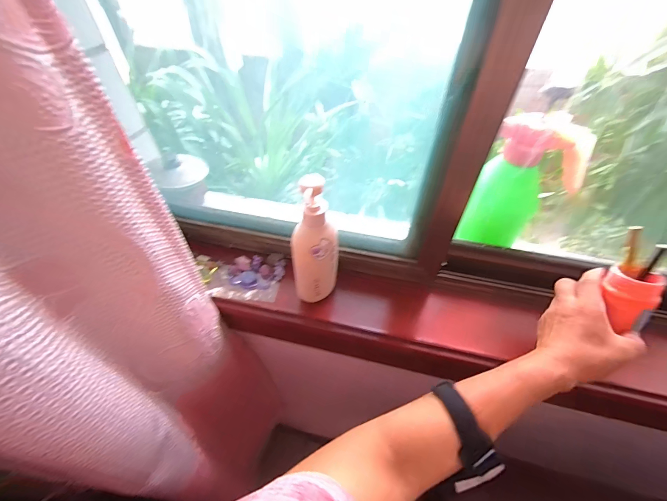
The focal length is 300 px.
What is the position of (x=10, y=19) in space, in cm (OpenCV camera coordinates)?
(-17.3, -12.4, 15.9)

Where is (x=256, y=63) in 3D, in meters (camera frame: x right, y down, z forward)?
(-0.319, -0.774, 1.225)

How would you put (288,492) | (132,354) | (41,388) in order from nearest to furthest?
(41,388), (288,492), (132,354)

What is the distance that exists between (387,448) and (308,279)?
20.7 cm

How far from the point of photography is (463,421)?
0.281 meters

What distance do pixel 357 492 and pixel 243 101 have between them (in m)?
0.881

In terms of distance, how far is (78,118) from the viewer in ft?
0.660

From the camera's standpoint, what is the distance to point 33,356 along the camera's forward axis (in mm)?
162

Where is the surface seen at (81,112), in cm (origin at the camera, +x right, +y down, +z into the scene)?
(-17.4, -9.5, 20.4)

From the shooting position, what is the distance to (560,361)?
12.06 inches

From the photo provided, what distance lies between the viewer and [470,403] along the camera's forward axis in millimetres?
290

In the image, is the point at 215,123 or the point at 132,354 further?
the point at 215,123

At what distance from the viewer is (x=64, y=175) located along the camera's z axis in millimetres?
208

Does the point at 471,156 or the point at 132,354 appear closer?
the point at 471,156

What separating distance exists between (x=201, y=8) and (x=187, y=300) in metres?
1.056

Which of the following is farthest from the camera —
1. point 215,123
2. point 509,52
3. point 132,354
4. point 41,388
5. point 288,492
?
point 215,123

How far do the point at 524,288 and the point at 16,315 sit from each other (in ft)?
1.857

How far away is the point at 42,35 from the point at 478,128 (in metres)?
0.327

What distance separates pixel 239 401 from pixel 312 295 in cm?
68.1

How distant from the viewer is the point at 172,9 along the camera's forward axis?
1.170m

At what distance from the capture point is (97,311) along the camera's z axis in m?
0.284

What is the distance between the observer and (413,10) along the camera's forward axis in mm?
984
